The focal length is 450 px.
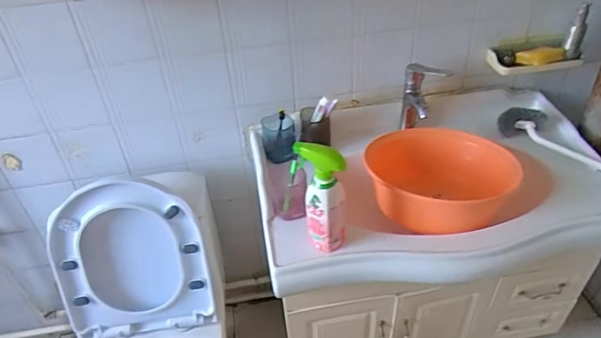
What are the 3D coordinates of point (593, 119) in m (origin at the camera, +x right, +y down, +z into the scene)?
(0.729, -0.124, 1.128)

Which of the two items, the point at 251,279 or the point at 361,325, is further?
the point at 251,279

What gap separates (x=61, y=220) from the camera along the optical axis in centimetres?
95.8

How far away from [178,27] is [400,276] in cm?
68.3

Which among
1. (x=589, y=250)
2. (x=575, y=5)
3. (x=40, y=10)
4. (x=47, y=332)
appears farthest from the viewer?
(x=47, y=332)

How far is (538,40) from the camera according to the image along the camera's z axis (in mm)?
1155

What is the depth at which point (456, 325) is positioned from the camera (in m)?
1.160

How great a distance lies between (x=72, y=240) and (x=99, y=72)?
372 millimetres

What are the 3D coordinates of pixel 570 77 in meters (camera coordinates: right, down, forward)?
(0.745, -0.253, 1.249)

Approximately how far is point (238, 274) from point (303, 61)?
2.473ft

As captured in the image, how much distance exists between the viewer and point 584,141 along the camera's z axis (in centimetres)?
113.7

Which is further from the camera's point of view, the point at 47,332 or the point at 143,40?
the point at 47,332

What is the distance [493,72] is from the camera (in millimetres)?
1175

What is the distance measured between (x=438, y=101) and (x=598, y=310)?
3.010 ft

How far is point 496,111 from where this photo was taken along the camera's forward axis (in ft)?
4.164

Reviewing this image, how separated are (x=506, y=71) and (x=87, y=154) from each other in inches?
41.95

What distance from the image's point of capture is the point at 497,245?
89.2 cm

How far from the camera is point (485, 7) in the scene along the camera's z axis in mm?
1120

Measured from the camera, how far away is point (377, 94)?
46.06 inches

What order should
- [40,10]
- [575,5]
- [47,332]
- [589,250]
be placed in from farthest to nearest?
[47,332] → [575,5] → [589,250] → [40,10]

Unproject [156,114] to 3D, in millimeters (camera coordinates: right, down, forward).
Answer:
(-348, -131, 1096)

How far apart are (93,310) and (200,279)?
26.0cm
